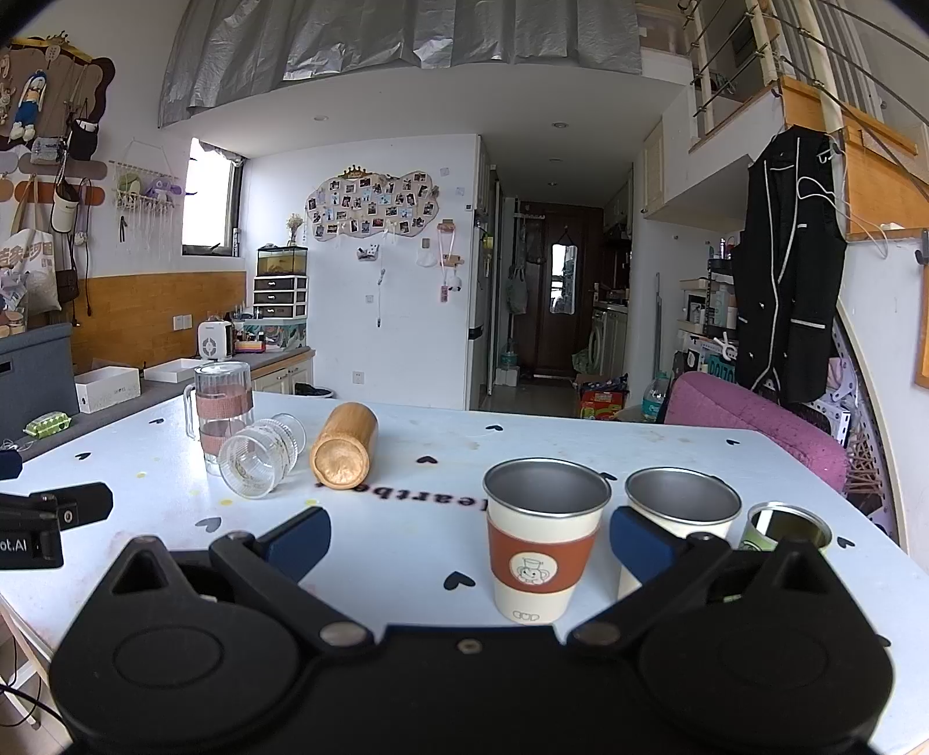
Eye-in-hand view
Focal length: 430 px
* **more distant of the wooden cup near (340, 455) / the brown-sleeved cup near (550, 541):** the wooden cup
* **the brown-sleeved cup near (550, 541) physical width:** 0.07 metres
